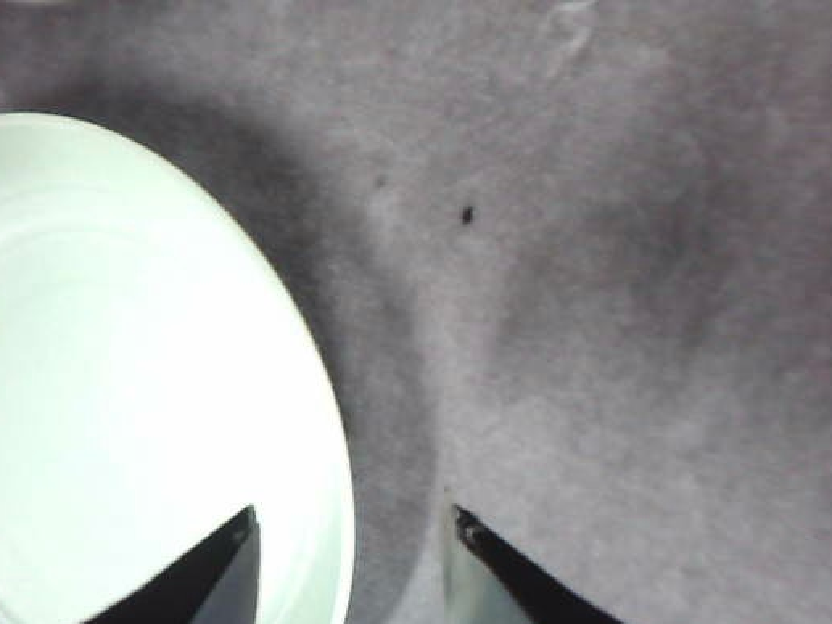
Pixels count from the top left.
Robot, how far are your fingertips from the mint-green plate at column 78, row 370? 5.0 inches in a straight line.
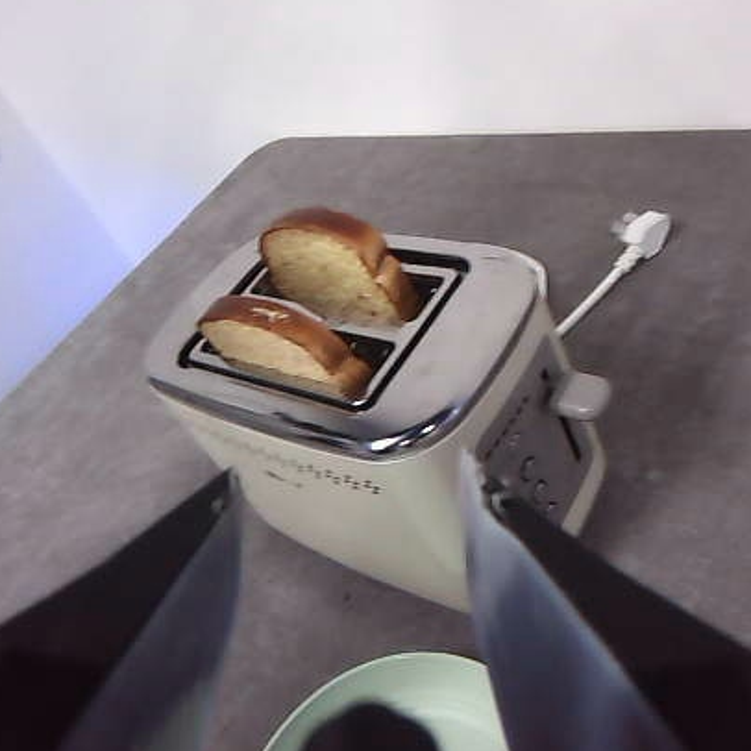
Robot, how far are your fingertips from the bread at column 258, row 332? 13.0 inches in a straight line.
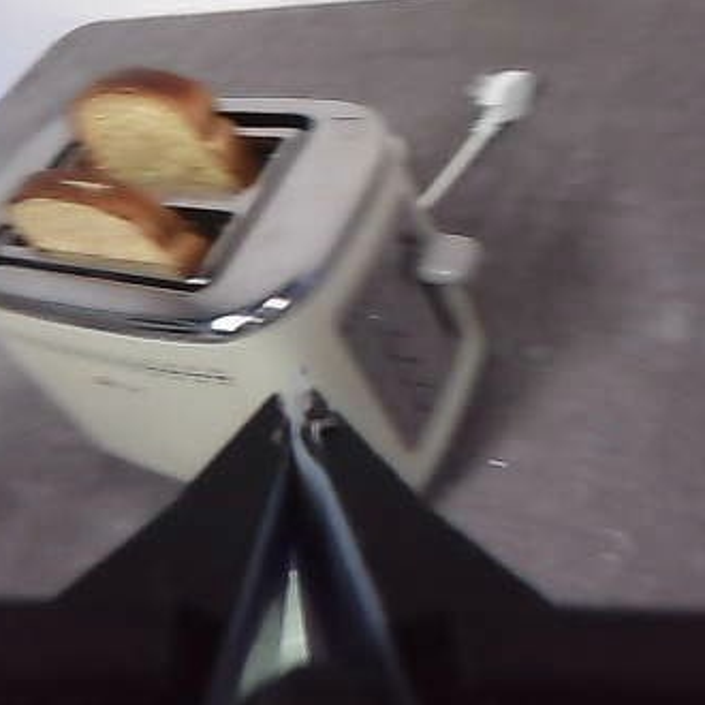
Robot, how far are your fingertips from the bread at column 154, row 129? 15.4 inches in a straight line.
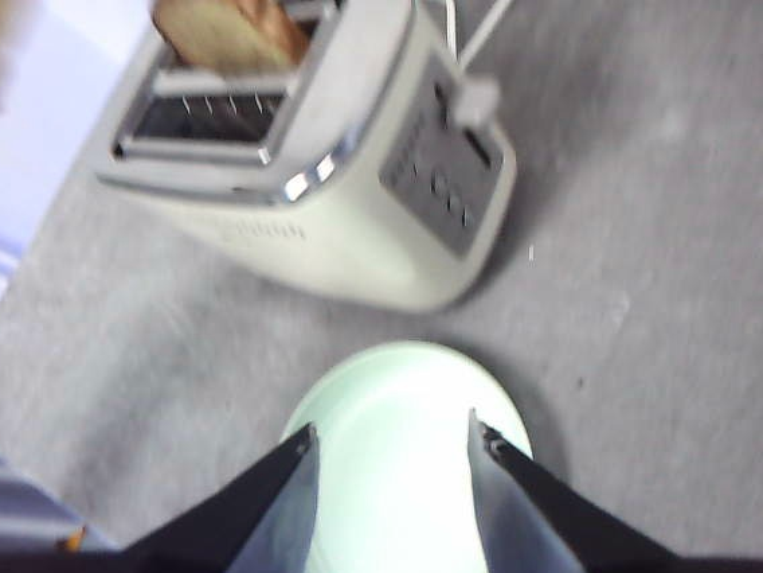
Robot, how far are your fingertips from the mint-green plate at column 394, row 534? 11.4 inches in a straight line.
